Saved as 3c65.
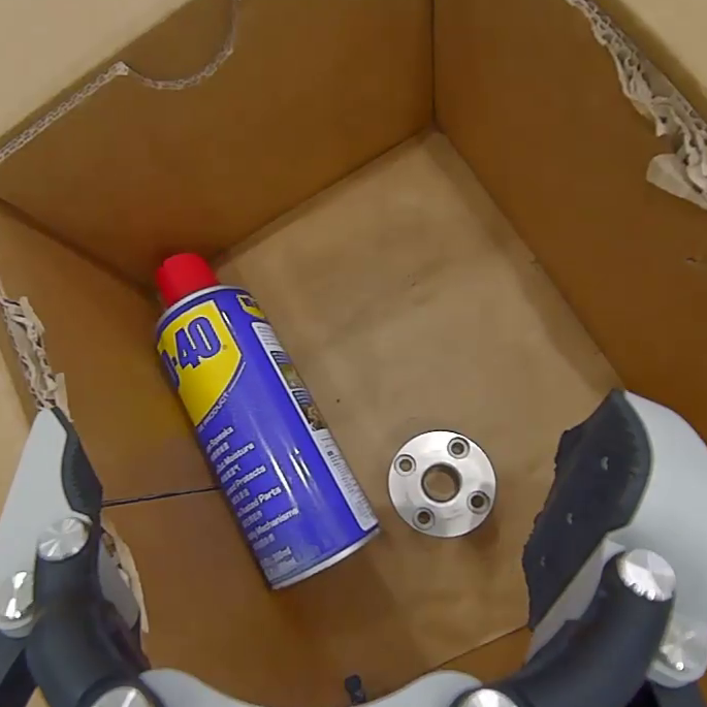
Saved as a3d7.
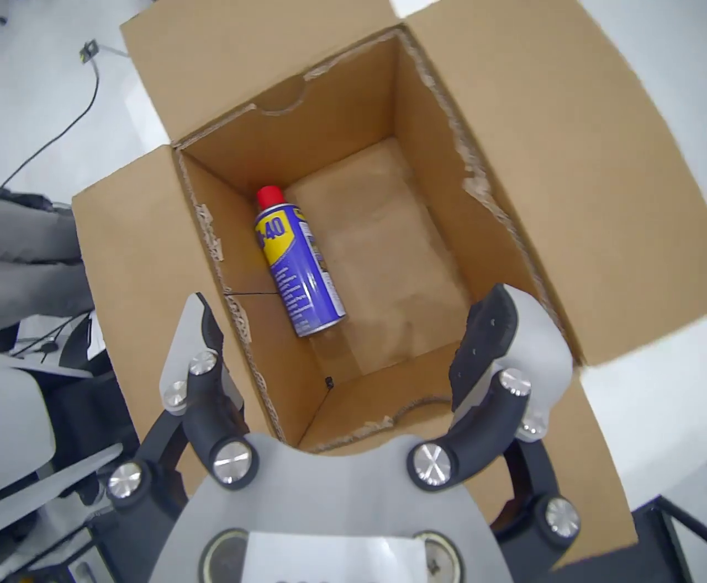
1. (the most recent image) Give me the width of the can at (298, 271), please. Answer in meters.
0.063
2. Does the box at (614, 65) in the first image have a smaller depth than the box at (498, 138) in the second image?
Yes
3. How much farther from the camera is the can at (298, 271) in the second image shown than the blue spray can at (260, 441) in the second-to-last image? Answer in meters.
0.064
